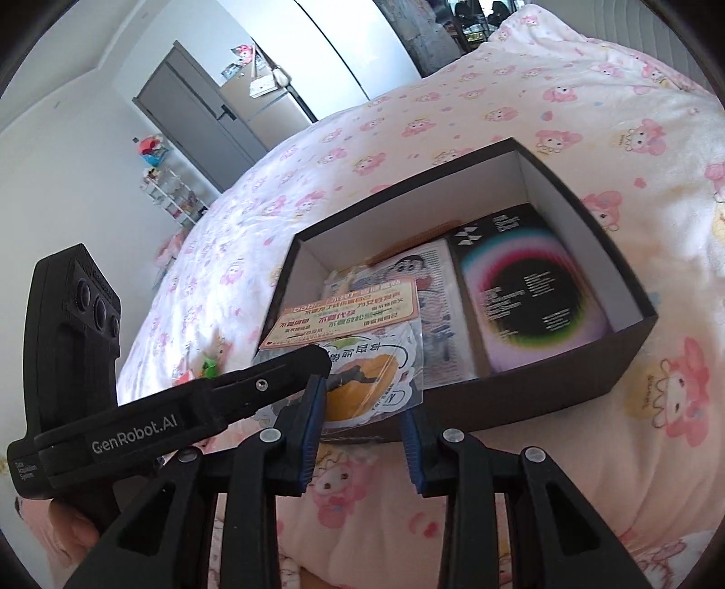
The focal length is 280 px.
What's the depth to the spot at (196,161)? 229.5 cm
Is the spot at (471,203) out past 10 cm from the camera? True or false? true
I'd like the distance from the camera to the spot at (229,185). 258.1 cm
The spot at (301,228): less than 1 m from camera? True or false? true
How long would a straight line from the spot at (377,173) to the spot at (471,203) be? 28.8 cm
